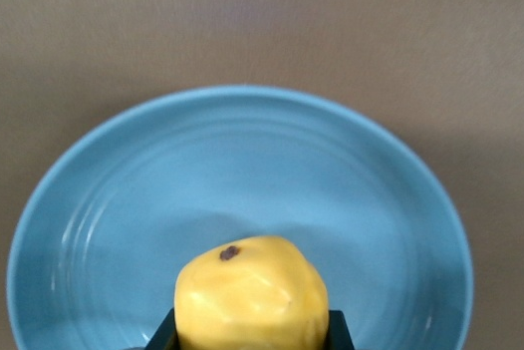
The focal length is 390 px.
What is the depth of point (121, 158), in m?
0.152
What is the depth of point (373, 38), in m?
0.157
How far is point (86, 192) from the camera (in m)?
0.155
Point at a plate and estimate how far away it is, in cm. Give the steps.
Position in the image: (198, 170)
Opposite edges: (16, 231), (463, 231)
Size in pixels = 463 - 16 = 447 px
True size: about 17.6 cm
Depth = focal length * true size / size in pixels = 390 * 17.6 / 447 = 15.4 cm
